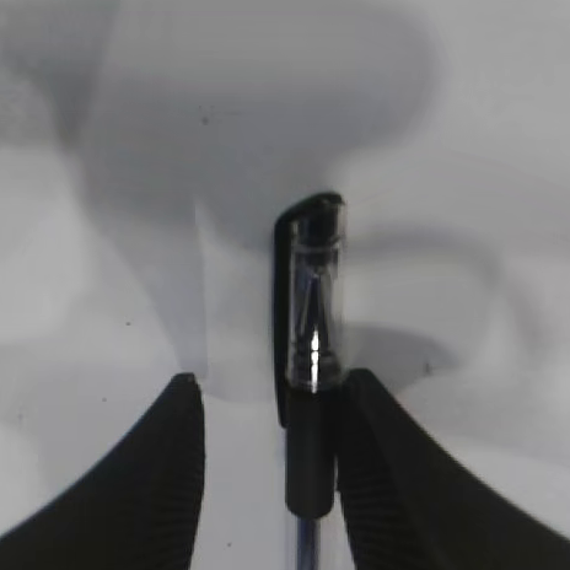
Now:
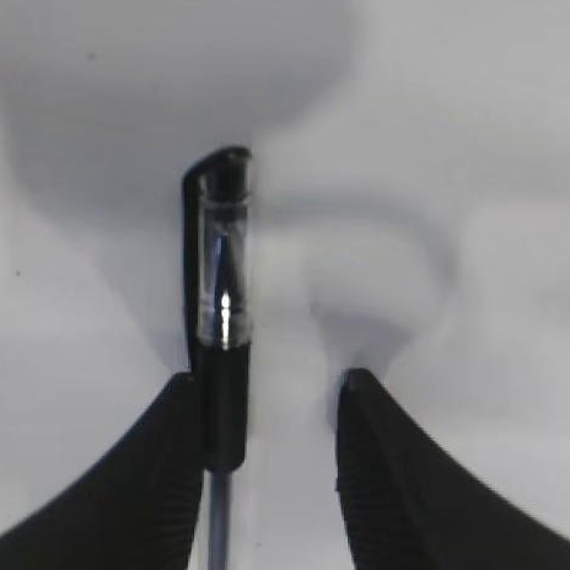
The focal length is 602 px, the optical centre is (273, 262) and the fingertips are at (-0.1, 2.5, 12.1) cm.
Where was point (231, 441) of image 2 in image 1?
[318, 488]
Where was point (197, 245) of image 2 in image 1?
[288, 288]
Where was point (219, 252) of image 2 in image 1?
[308, 292]
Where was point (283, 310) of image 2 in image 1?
[371, 356]
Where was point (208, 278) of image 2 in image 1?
[297, 319]
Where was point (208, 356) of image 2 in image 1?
[295, 399]
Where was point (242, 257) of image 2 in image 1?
[332, 299]
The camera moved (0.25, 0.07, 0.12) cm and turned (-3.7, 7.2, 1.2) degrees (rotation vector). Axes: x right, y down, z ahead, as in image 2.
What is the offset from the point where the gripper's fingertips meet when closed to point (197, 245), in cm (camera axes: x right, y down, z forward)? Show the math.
In image 1: (288, 288)
Lens distortion: small
Corrected for the turn = (288, 288) rotated by (3.7, -7.2, -1.2) degrees = (212, 250)
Shift in x = 212 - 197 = 15 px
Pixels from centre = 212 - 273 = -61 px
Depth = (focal length * move right - pixels from centre * move ahead) / shift = (602 * 0.25 - (-61) * 0.12) / 15 = (150.5 - (-7.32)) / 15 = 157.82 / 15 = 10.5 cm
Right of the camera = (x - centre x) * depth / focal length = (197 - 273) * 10.5 / 602 = -1.3 cm
Down from the camera = (y - centre y) * depth / focal length = (245 - 262) * 10.5 / 602 = -0.3 cm
From the fingertips = (right, down, depth) - fingertips = (-1.3, -0.3, 10.5) - (-0.1, 2.5, 12.1) = (-1.2, -2.8, -1.6) cm
Between the fingers? no
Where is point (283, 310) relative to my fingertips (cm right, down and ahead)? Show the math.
In image 1: (371, 356)
Lens distortion: small
Corrected for the turn = (371, 356) rotated by (3.7, -7.2, -1.2) degrees = (296, 314)
Shift in x = 296 - 283 = 13 px
Pixels from centre = 296 - 273 = 23 px
Depth = (focal length * move right - pixels from centre * move ahead) / shift = (602 * 0.25 - 23 * 0.12) / 13 = (150.5 - 2.76) / 13 = 147.74 / 13 = 11.4 cm
Right of the camera = (x - centre x) * depth / focal length = (283 - 273) * 11.4 / 602 = 0.2 cm
Down from the camera = (y - centre y) * depth / focal length = (310 - 262) * 11.4 / 602 = 0.9 cm
From the fingertips = (right, down, depth) - fingertips = (0.2, 0.9, 11.4) - (-0.1, 2.5, 12.1) = (0.3, -1.6, -0.7) cm
Between the fingers? no
